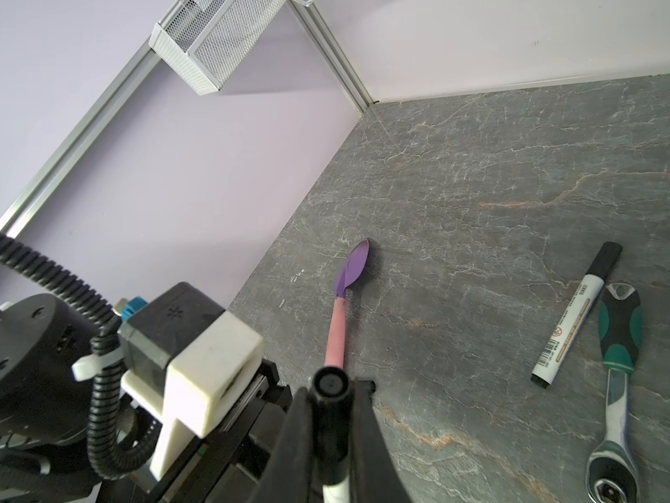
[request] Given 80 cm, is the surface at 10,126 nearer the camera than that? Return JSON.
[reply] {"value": true}
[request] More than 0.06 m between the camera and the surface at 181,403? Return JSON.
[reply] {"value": true}
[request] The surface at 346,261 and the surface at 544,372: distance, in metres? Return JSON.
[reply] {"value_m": 0.278}
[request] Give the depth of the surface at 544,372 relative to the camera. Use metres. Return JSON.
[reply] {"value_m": 0.243}
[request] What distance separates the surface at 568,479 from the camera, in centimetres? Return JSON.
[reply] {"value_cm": 21.8}
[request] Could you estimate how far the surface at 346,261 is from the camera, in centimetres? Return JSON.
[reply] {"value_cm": 45.9}
